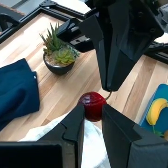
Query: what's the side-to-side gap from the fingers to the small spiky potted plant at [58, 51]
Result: To line the gripper up with the small spiky potted plant at [58, 51], it needs to move 8.2 centimeters to the left.
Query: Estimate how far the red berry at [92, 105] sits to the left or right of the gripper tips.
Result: The off-center distance of the red berry at [92, 105] from the gripper centerline is 0.2 centimeters to the left.
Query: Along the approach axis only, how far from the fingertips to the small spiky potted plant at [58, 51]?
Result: The approach depth from the fingertips to the small spiky potted plant at [58, 51] is about 37.1 centimeters.
